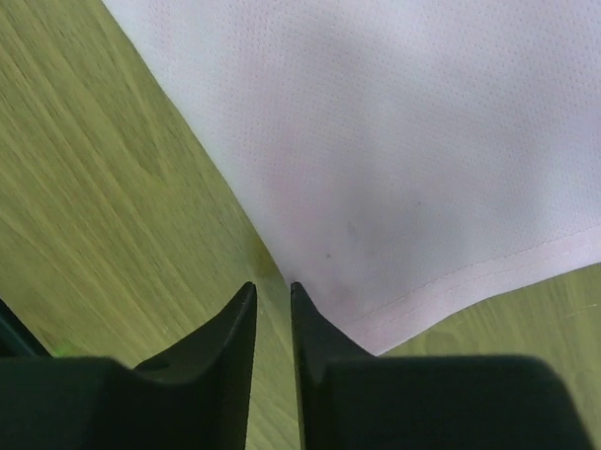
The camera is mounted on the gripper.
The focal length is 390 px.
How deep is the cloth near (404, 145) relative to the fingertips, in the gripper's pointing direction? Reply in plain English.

To be level with the cloth, the gripper must still advance 0.9 inches.

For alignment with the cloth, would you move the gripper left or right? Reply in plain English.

To bring the tool in line with the cloth, nudge it right.

